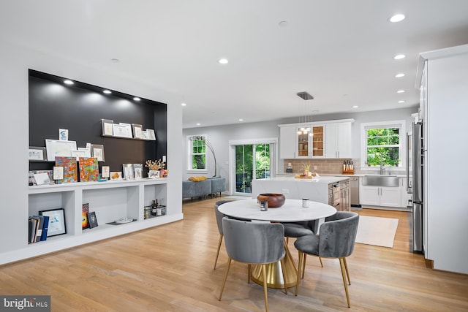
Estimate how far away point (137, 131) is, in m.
5.180
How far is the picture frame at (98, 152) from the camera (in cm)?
459.0
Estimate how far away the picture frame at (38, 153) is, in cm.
381.1
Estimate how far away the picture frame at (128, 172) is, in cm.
500.4
